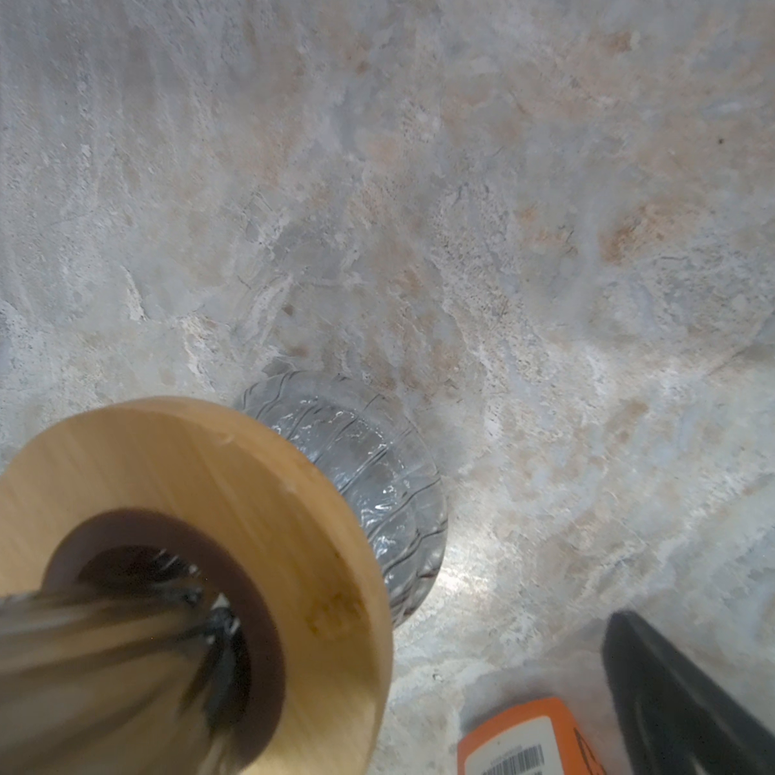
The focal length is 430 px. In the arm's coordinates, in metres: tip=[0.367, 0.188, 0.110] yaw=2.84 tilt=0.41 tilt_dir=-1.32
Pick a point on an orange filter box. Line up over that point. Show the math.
Orange filter box: pixel (528, 741)
Where the gripper would land: (398, 635)
Gap right in the picture ≈ 0.037 m
Gap up in the picture ≈ -0.091 m
Picture right, in the arm's axes = (cos(yaw), sin(yaw)) = (cos(2.84), sin(2.84)) = (-0.955, 0.297)
Picture up, in the arm's axes = (-sin(yaw), cos(yaw)) = (-0.297, -0.955)
Move = gap right × picture right + gap up × picture up = 0.037 × (-0.955, 0.297) + (-0.091) × (-0.297, -0.955) = (-0.008, 0.098) m
Goal = tip + move = (0.367, 0.188) + (-0.008, 0.098) = (0.359, 0.286) m
Distance to move = √((-0.008)² + 0.098²) = 0.098 m
Lined up before the move (within 0.02 m)? 0.098 ≥ 0.02, so no
